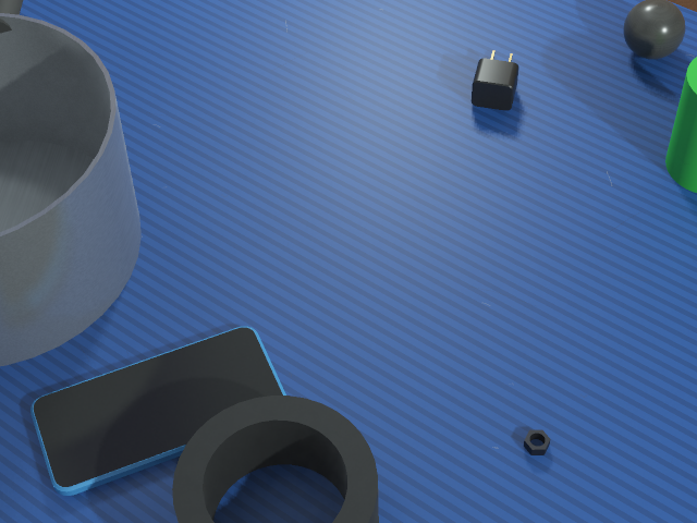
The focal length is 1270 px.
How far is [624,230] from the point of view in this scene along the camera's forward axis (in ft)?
2.698

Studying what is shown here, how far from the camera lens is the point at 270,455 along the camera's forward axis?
0.712 m

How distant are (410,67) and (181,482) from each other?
15.41 inches

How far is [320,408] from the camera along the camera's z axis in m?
0.688

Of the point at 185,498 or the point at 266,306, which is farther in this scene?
the point at 266,306

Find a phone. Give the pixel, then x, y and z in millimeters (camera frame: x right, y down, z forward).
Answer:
[147,409], at (-118, 86, 737)

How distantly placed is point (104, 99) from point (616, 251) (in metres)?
0.339

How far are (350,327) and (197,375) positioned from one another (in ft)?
0.325

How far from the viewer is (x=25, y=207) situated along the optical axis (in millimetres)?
844

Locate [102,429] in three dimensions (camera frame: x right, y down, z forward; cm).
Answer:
(-14.2, 9.8, 72.9)

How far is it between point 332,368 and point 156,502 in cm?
13.3

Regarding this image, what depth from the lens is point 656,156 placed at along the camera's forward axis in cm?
86.2

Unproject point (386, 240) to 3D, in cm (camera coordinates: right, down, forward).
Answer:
(2.4, -1.4, 82.3)

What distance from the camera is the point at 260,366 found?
754 mm

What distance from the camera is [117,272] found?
0.787m

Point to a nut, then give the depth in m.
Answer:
[538, 436], 0.725 m

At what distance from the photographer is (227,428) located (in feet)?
2.235
